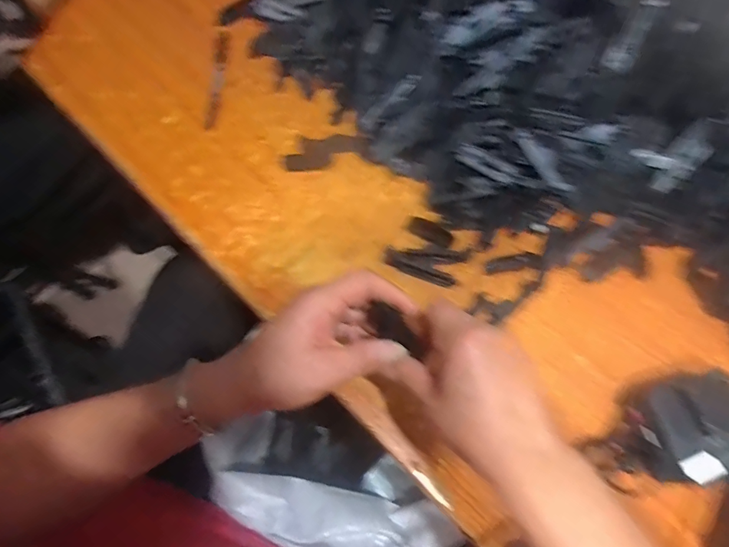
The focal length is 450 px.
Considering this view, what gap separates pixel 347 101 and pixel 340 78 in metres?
0.03

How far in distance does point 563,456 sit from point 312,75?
460 millimetres

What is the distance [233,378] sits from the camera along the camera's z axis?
0.988 ft

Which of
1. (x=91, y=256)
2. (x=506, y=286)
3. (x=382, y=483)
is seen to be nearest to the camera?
(x=506, y=286)

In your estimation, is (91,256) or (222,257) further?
(91,256)

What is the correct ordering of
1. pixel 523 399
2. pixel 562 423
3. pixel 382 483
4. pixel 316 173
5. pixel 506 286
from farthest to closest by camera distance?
pixel 382 483 → pixel 316 173 → pixel 506 286 → pixel 562 423 → pixel 523 399

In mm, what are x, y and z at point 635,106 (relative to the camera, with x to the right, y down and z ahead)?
(279, -172, 459)

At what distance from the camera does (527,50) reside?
0.45 meters

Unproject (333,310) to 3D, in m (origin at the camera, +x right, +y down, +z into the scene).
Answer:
(-0.021, 0.025, 0.301)

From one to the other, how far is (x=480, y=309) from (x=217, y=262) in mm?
252

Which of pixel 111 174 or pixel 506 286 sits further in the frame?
pixel 111 174

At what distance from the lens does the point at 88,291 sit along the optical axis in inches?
40.31

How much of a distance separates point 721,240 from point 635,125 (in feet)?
0.46

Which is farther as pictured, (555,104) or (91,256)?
(91,256)

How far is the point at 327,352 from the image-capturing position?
29.7 cm

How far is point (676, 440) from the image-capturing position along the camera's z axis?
1.115ft

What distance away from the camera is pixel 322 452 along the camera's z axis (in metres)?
0.67

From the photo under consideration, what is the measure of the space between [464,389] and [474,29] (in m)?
0.38

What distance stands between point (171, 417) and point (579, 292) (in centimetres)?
36.6

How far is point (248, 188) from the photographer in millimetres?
456

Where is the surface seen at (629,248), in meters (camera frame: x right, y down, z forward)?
(0.262, -0.025, 0.441)

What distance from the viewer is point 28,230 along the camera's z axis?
696 mm

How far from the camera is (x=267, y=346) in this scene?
297 millimetres
